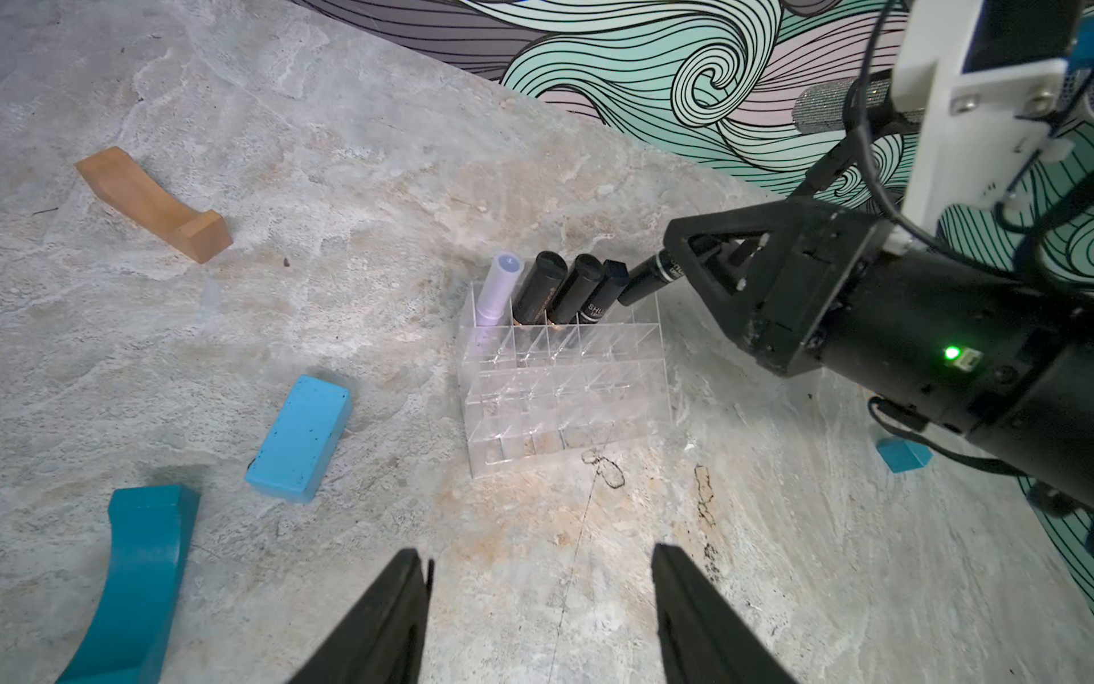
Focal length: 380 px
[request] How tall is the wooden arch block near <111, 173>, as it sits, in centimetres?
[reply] 2.4 cm
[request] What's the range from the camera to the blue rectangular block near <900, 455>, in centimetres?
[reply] 40.6 cm
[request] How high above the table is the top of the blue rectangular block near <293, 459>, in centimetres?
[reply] 2.9 cm
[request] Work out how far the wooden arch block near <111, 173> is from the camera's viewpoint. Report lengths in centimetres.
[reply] 23.7 cm
